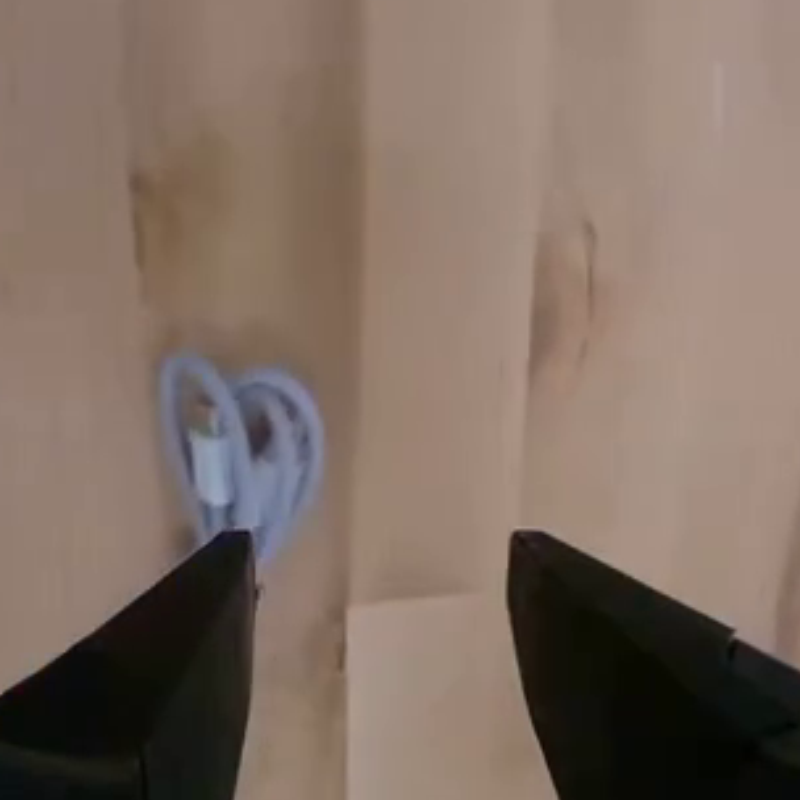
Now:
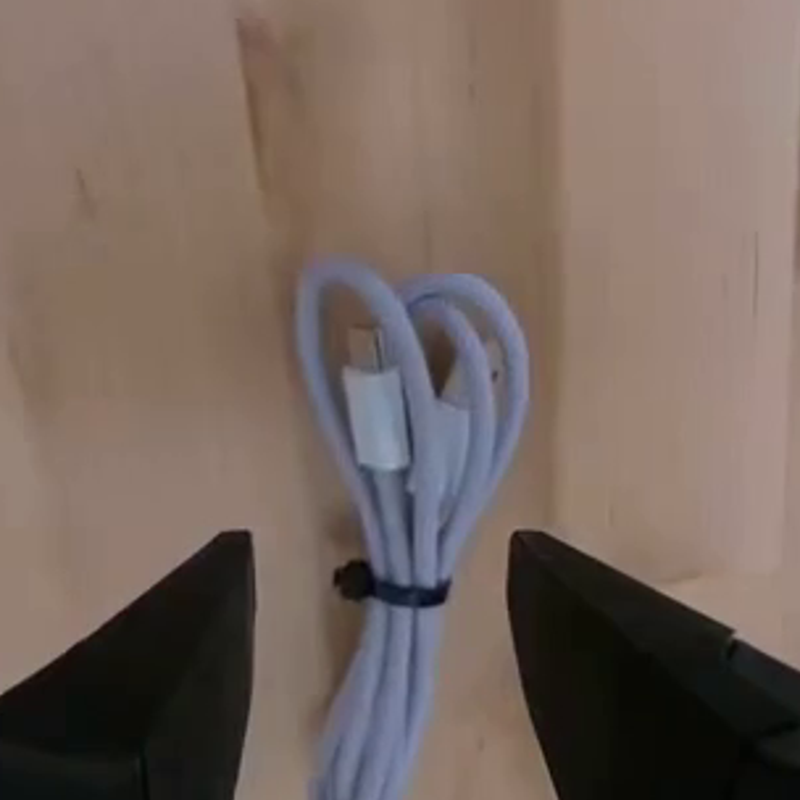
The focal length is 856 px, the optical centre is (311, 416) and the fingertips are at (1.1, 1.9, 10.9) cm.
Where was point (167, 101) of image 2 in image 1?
[72, 224]
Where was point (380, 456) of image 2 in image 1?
[213, 495]
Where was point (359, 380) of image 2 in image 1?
[201, 442]
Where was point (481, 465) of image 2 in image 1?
[284, 507]
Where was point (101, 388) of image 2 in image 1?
[4, 417]
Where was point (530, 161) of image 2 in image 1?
[339, 289]
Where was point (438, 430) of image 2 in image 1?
[253, 482]
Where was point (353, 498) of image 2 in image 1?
[193, 518]
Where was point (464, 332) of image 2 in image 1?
[278, 415]
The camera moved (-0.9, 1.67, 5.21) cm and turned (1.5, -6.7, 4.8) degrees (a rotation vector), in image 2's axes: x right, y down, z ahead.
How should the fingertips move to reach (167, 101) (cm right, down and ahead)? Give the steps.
In image 1: (72, 224)
Lens distortion: small
Corrected for the turn = (72, 224) rotated by (-1.5, 6.7, -4.8) degrees = (164, 268)
Shift in y = 268 - 101 = 167 px
Pixels from centre = 268 - 416 = -148 px
Depth = (focal length · move down - pixels from centre · move ahead) / shift = (856 · 1.67 - (-148) · 5.21) / 167 = (1429.52 - (-771.08)) / 167 = 2200.6 / 167 = 13.2 cm
Right of the camera = (x - centre x) · depth / focal length = (167 - 311) · 13.2 / 856 = -2.2 cm
Down from the camera = (y - centre y) · depth / focal length = (101 - 416) · 13.2 / 856 = -4.9 cm
Offset = (right, down, depth) - fingertips = (-2.2, -4.9, 13.2) - (1.1, 1.9, 10.9) = (-3.3, -6.8, 2.3) cm
Would closing now pinch that exact spot? no
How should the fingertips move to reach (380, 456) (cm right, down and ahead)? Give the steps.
In image 1: (213, 495)
Lens distortion: small
Corrected for the turn = (213, 495) rotated by (-1.5, 6.7, -4.8) degrees = (321, 521)
Shift in y = 521 - 456 = 65 px
Pixels from centre = 521 - 416 = 105 px
Depth = (focal length · move down - pixels from centre · move ahead) / shift = (856 · 1.67 - 105 · 5.21) / 65 = (1429.52 - 547.05) / 65 = 882.47 / 65 = 13.6 cm
Right of the camera = (x - centre x) · depth / focal length = (380 - 311) · 13.6 / 856 = 1.1 cm
Down from the camera = (y - centre y) · depth / focal length = (456 - 416) · 13.6 / 856 = 0.6 cm
Offset = (right, down, depth) - fingertips = (1.1, 0.6, 13.6) - (1.1, 1.9, 10.9) = (0.0, -1.3, 2.7) cm
Would closing now pinch that exact spot? no
